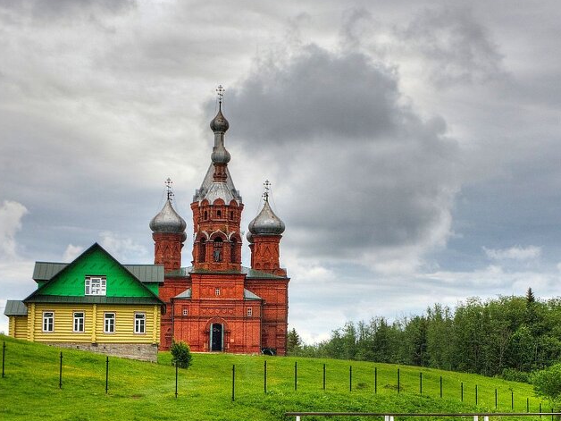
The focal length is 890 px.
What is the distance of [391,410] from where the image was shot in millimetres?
45107

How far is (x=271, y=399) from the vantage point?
138 ft

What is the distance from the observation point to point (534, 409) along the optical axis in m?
54.5

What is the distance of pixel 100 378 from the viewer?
158ft

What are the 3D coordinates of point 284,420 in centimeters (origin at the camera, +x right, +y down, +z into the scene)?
(18, 939, 3950)

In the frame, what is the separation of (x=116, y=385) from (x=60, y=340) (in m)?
20.0

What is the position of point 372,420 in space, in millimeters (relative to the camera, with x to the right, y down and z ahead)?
(4248, 9653, 40480)

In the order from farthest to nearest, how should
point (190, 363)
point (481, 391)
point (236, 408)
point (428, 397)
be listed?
point (481, 391)
point (190, 363)
point (428, 397)
point (236, 408)

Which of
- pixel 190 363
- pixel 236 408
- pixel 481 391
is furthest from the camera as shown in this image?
pixel 481 391

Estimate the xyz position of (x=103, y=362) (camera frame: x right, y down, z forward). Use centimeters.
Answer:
(-1089, 936, 5488)

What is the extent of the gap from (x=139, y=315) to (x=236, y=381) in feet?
39.5

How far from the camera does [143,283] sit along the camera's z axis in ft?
220

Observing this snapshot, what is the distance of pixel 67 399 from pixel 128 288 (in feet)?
80.4

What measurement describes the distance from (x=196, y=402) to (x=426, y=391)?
1165 inches

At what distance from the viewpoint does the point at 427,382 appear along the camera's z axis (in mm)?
76034

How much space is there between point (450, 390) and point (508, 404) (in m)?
10.8

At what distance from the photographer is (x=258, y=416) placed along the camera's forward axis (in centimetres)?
3918

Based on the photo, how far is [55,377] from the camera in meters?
45.8

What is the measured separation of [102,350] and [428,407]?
26.2 meters

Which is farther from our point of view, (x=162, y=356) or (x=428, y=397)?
(x=162, y=356)

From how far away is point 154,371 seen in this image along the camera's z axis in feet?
183

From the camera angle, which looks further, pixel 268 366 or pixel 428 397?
pixel 268 366

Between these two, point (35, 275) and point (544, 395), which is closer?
point (544, 395)
